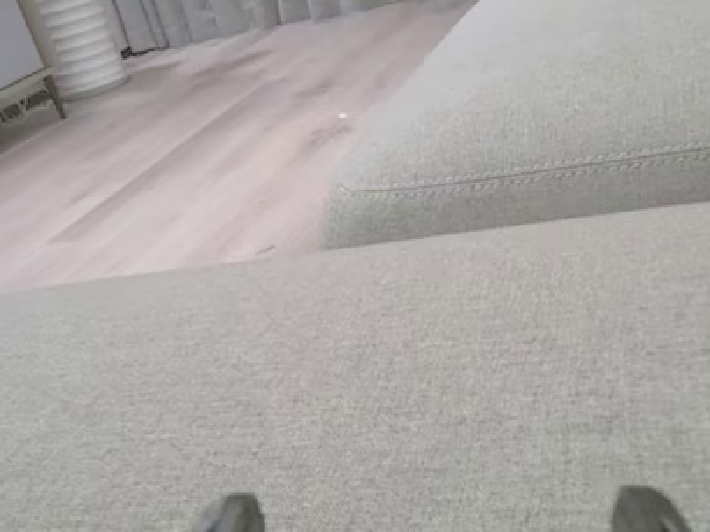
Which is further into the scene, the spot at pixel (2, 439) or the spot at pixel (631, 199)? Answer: The spot at pixel (631, 199) is farther.
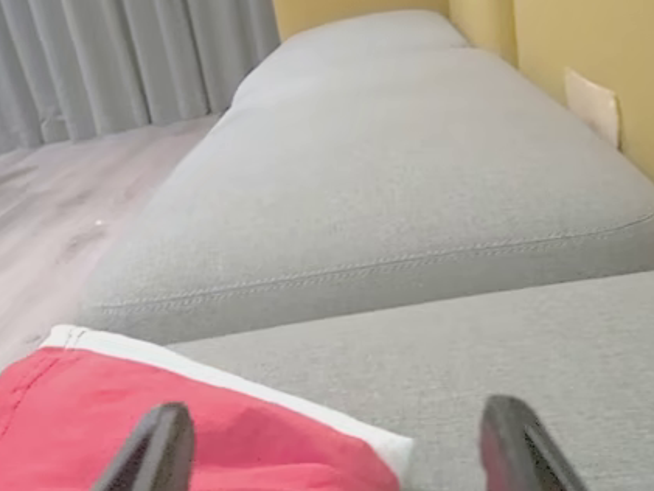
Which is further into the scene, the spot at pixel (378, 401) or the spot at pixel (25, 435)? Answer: The spot at pixel (378, 401) is farther.
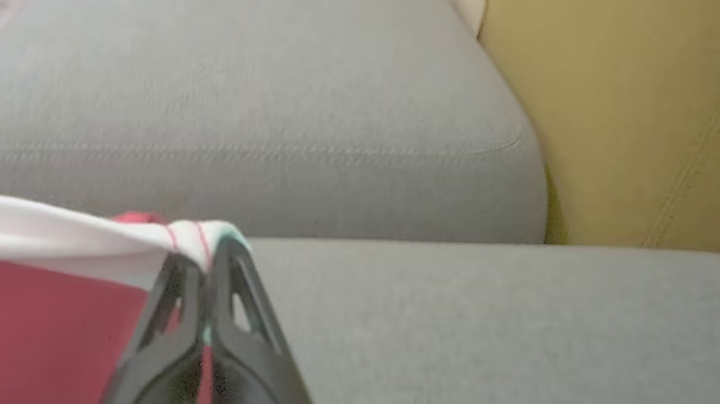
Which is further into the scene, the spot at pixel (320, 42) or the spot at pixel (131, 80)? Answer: The spot at pixel (320, 42) is farther.
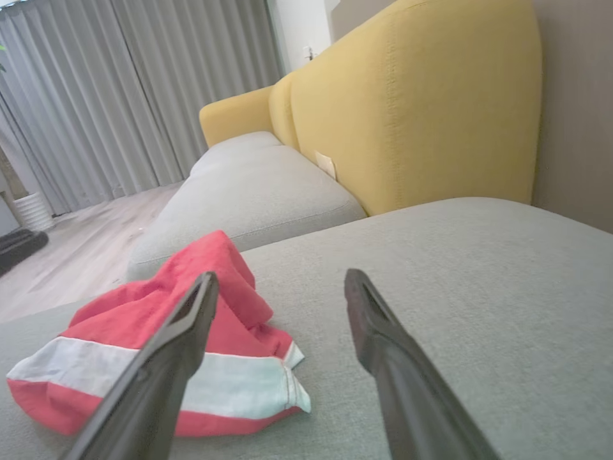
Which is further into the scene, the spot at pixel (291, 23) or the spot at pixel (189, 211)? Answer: The spot at pixel (291, 23) is farther.
